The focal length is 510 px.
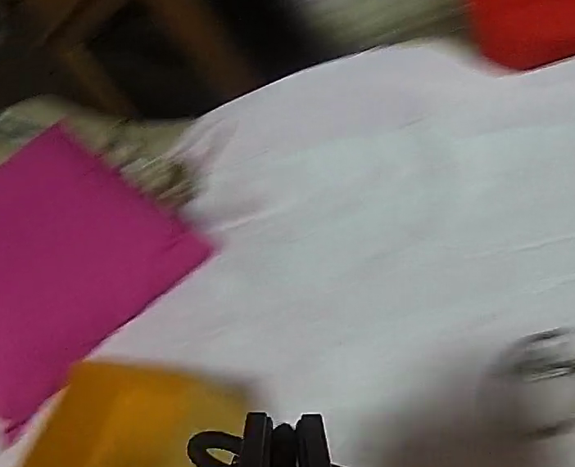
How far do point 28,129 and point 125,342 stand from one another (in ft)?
2.26

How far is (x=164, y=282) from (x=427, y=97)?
0.39m

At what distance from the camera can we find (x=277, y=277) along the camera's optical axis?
1.610 ft

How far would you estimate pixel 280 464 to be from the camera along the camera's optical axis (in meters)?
0.11

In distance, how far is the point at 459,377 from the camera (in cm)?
27.5

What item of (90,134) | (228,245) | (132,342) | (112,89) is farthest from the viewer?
(112,89)

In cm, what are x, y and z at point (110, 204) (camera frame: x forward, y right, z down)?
(66.2, -24.2, -4.3)

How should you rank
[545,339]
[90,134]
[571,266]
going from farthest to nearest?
1. [90,134]
2. [571,266]
3. [545,339]

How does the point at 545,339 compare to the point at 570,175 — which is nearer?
the point at 545,339

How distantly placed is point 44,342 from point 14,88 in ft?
14.49

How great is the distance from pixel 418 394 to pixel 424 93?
392 mm

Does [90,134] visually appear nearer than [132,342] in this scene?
No

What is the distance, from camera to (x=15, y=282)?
0.59m

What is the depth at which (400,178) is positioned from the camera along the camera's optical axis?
20.07 inches

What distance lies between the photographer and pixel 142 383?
380 mm

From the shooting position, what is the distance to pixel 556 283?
11.19 inches

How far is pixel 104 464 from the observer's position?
0.39m

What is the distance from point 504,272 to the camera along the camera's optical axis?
31.9 cm

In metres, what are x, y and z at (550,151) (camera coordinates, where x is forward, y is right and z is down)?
(0.398, 0.230, -0.077)

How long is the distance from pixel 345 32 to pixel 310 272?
0.76 metres

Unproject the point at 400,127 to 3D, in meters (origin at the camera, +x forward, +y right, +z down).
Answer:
(0.553, 0.126, -0.122)

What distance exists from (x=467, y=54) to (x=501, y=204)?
392mm

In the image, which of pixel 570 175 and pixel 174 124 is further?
pixel 174 124
